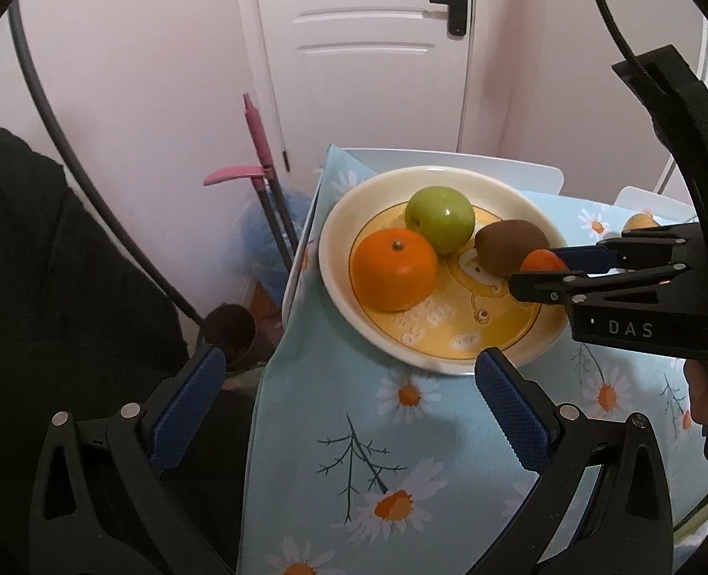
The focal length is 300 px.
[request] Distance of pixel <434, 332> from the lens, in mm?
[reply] 195 millimeters
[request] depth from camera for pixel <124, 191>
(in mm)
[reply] 451 millimeters
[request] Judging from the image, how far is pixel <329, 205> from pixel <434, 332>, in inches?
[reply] 5.0 inches
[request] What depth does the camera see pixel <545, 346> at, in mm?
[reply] 151 millimeters
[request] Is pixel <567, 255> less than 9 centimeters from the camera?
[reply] No
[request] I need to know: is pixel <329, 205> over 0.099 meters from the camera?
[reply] Yes
